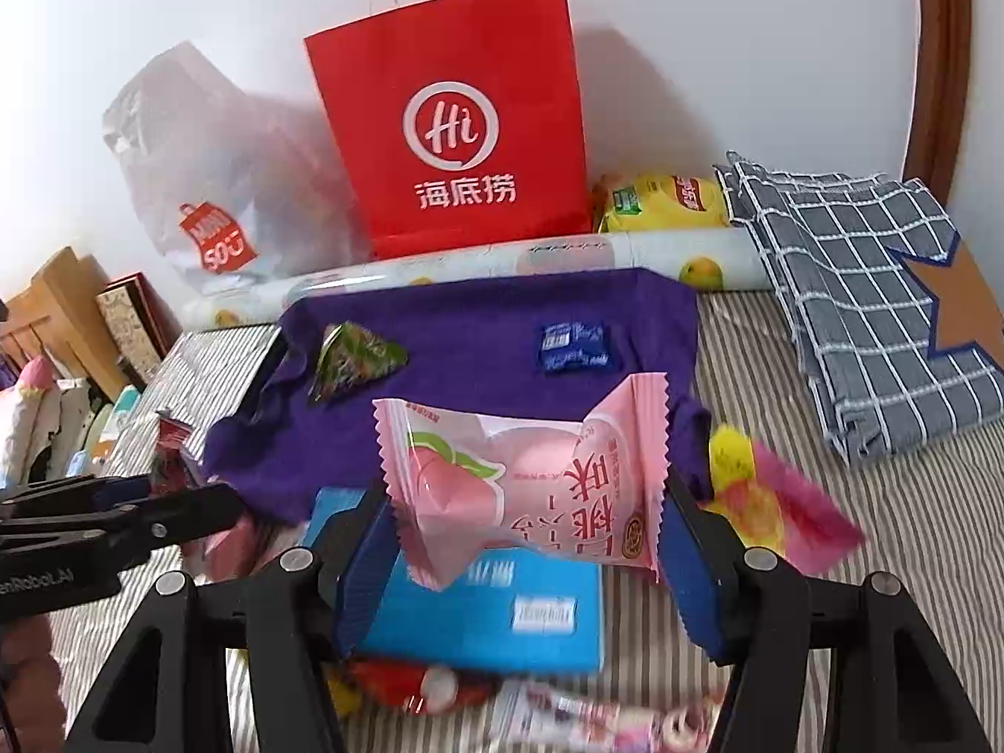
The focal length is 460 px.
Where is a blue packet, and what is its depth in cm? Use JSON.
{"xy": [572, 347], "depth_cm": 33.6}
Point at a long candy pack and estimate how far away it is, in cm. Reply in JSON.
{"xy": [610, 722], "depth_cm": 15.4}
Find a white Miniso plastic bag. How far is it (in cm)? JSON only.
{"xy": [221, 185], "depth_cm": 35.2}
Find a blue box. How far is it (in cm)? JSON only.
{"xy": [490, 617], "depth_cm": 17.2}
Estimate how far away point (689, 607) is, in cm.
7.3
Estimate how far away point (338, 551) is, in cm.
7.4
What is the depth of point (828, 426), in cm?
26.7
